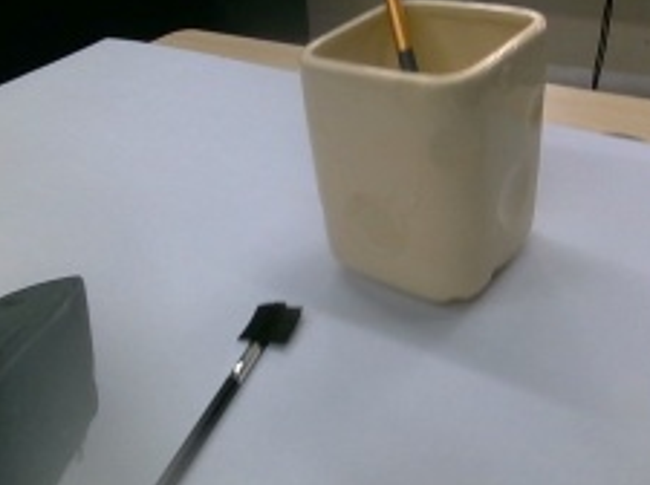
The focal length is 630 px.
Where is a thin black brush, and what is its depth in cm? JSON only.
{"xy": [200, 434], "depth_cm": 24.7}
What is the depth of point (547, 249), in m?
0.309
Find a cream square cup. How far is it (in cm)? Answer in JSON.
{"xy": [426, 142], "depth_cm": 23.1}
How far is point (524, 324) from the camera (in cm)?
27.1
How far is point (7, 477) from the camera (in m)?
0.069
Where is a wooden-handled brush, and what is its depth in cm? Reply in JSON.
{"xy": [391, 4], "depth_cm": 28.3}
